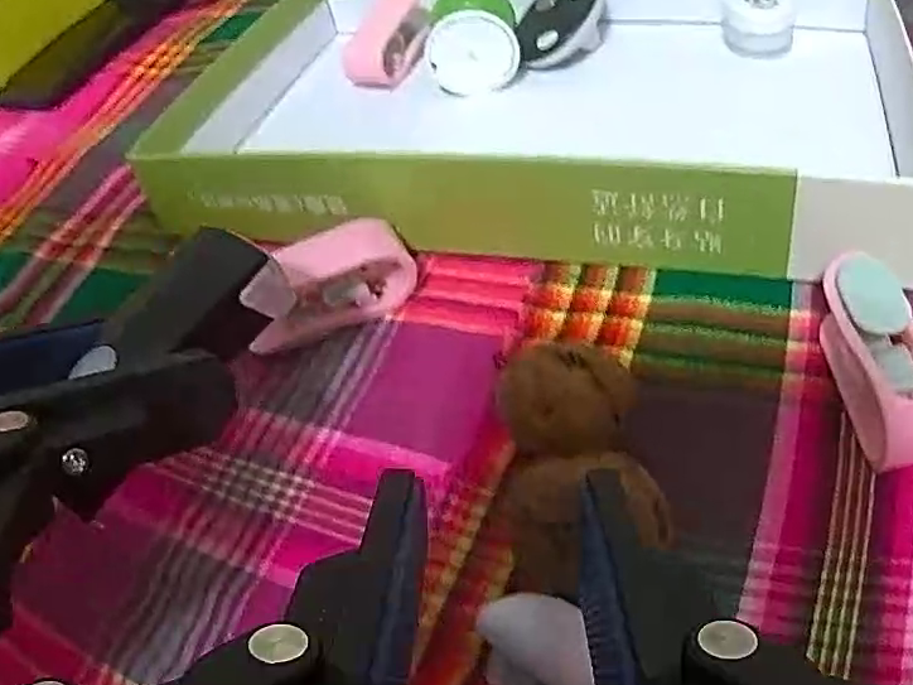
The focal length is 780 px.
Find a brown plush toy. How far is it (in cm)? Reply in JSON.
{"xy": [563, 400], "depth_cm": 15.3}
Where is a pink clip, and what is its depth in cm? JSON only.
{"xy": [346, 275], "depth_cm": 19.8}
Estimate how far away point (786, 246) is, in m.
0.183
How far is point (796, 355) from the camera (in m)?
0.175
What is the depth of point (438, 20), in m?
0.278
